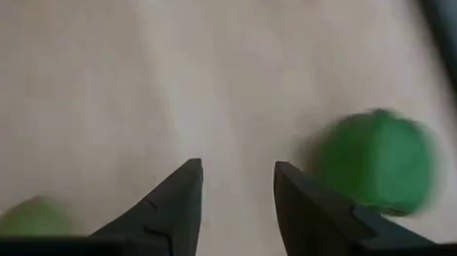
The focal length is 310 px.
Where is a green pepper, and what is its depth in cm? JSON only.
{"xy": [380, 160], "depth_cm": 20.7}
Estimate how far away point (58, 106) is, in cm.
22.0
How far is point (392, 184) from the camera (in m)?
0.203
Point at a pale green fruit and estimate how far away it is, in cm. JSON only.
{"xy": [41, 216], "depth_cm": 17.5}
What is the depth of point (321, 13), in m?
0.304
